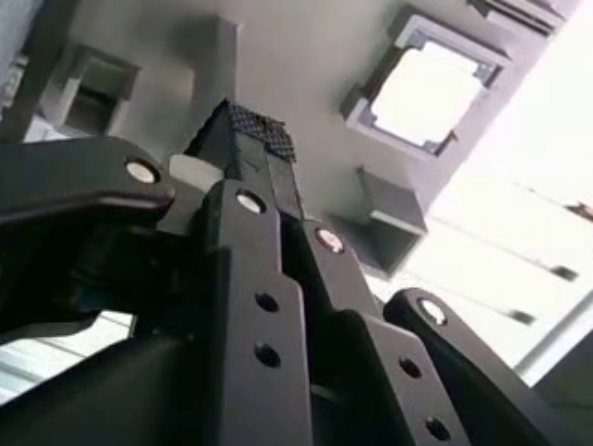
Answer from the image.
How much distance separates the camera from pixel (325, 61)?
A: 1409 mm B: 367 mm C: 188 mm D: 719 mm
B
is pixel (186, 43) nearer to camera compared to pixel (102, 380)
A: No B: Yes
A
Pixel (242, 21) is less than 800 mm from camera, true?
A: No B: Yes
B
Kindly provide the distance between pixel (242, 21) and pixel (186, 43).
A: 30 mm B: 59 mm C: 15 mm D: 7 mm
A
